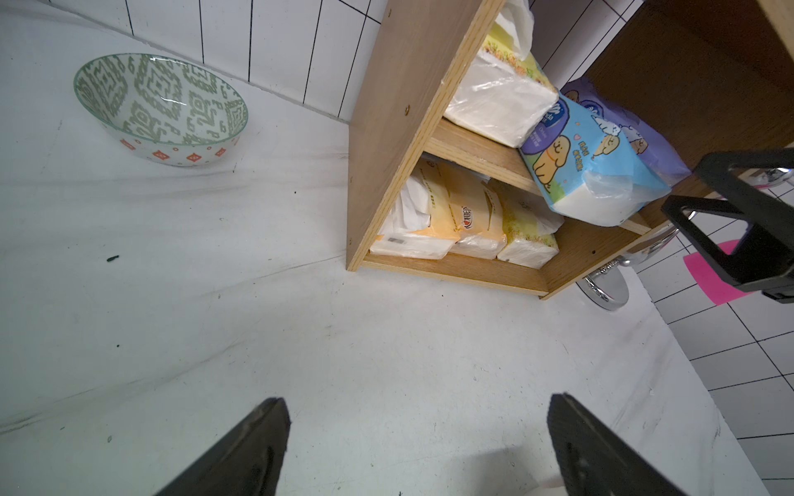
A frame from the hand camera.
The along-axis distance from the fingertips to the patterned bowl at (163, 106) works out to 255 mm.
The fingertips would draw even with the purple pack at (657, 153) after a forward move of 219 mm.
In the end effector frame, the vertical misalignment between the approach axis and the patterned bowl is 83 mm up.
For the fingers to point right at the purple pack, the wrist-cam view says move up.
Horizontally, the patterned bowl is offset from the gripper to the left.
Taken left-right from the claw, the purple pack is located 241 mm to the right.
